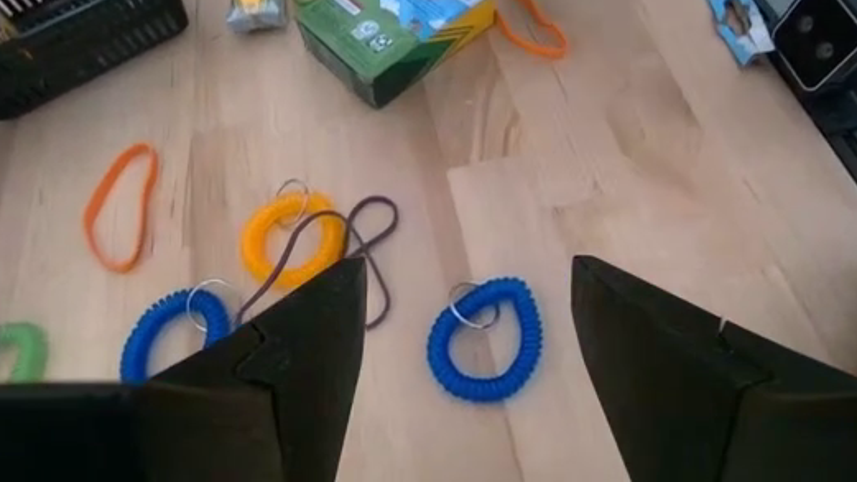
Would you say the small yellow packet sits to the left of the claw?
Yes.

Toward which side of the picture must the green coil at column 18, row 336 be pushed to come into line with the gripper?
Right.

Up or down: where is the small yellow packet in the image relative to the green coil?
Up.

